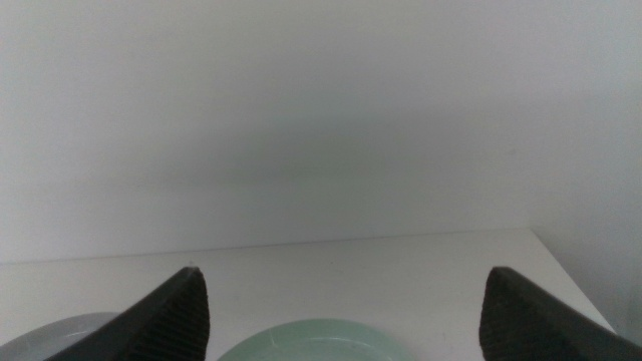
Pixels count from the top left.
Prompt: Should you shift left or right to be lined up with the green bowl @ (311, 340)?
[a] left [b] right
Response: a

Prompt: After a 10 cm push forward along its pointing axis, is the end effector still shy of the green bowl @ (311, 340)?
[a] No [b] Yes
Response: b

